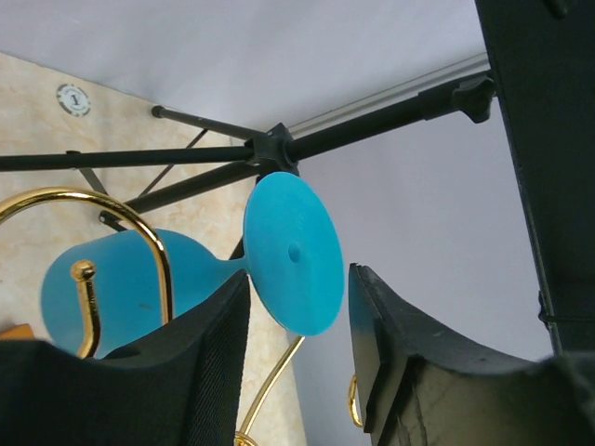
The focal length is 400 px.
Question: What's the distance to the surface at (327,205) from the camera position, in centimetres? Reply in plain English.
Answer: The estimated depth of the surface at (327,205) from the camera is 81.1 centimetres.

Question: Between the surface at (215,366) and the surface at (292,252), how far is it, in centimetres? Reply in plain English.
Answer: The distance of the surface at (292,252) from the surface at (215,366) is about 9.4 centimetres.

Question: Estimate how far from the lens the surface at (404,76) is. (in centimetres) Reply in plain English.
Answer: From the lens, the surface at (404,76) is about 69.0 centimetres away.

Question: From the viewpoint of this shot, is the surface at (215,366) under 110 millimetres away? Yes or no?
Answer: yes

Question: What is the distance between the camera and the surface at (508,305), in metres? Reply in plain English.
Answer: Seen from the camera, the surface at (508,305) lies at a depth of 0.654 metres.

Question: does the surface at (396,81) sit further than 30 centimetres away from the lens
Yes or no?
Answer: yes

